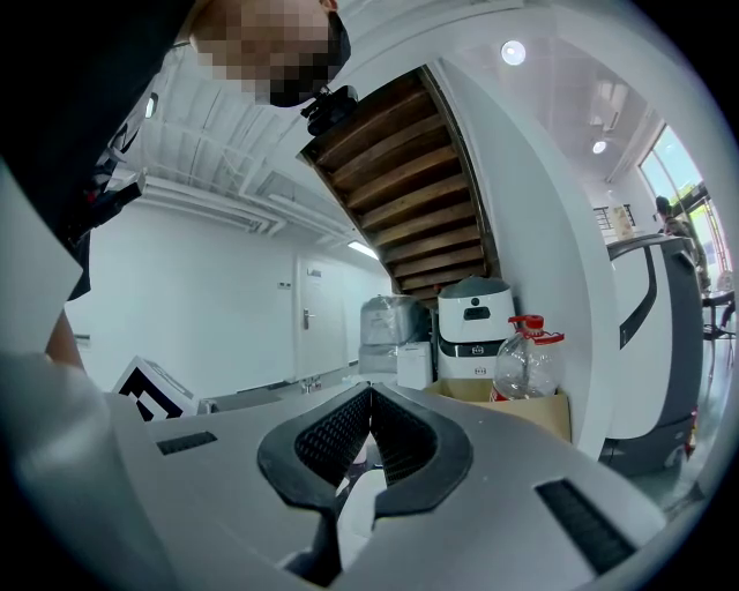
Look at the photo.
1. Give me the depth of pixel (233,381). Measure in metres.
1.69 m
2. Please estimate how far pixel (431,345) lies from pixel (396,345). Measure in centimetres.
31 cm
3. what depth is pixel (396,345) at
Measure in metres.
1.36 m
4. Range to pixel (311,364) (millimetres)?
2547 mm
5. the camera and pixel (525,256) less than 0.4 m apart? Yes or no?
no
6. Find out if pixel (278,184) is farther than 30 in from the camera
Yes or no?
yes
